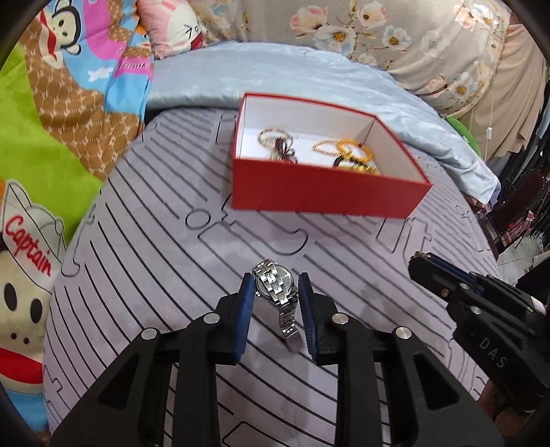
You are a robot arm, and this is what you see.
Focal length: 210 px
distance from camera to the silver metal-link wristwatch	0.121 m
